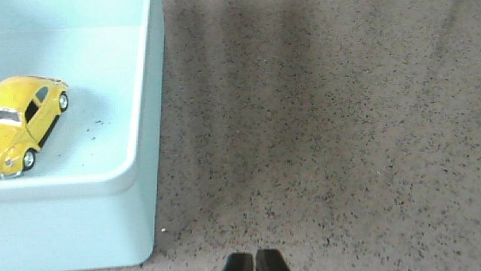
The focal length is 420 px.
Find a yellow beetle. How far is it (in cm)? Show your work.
Location: (27, 104)
Edge pixels: (29, 76), (29, 168)
Size in the image = 168 - 76 = 92 px
Physical size ≈ 7.5 cm
Distance from the camera = focal length × physical size / size in the image = 420 × 7.5 / 92 = 34.2 cm
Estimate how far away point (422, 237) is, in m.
0.298
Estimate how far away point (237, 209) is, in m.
0.311
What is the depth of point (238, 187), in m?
0.324
